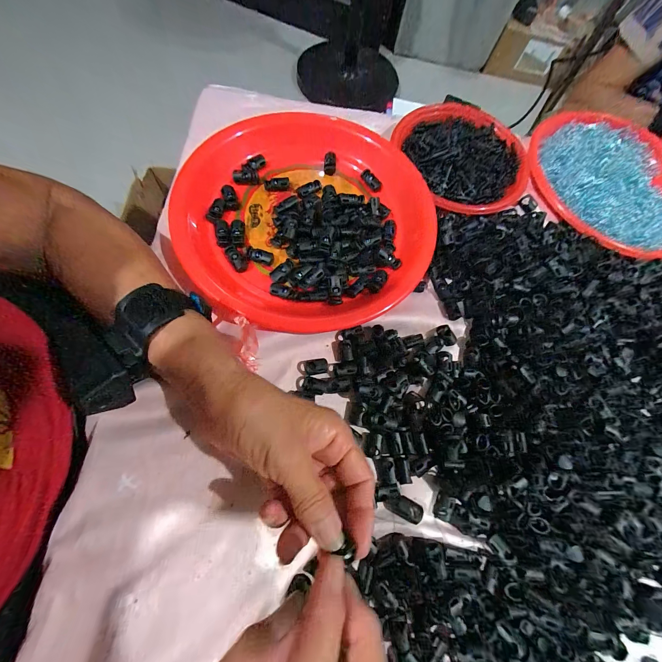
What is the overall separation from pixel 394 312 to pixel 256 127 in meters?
0.261

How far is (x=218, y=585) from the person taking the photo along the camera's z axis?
0.205m

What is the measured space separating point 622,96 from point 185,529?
84.8 cm

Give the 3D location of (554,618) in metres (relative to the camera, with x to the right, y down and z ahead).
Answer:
(0.154, 0.198, 0.195)

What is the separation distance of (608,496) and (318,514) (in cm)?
22.5

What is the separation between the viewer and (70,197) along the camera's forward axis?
0.740 ft

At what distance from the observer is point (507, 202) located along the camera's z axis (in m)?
0.324

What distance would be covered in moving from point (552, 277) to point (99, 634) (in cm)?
44.3

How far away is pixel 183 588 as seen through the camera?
20.2 cm

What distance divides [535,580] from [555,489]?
64 mm

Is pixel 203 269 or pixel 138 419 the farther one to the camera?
pixel 203 269

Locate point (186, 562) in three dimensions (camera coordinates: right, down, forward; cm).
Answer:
(-10.5, 16.8, 20.5)

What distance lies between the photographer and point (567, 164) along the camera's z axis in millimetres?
346

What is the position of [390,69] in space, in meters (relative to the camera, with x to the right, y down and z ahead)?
(0.227, -0.995, 1.079)

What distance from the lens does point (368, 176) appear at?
1.074ft

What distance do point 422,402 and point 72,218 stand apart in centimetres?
31.8

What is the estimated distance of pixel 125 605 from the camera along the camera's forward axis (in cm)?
19.3

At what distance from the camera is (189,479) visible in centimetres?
22.2

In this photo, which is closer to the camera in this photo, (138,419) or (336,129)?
(138,419)

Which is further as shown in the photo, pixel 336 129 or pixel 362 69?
pixel 362 69

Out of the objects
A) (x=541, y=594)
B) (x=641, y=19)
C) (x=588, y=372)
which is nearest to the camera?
(x=541, y=594)

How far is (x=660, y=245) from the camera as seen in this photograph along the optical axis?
1.058 ft

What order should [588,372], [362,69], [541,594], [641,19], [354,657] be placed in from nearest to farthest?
[354,657], [541,594], [588,372], [641,19], [362,69]
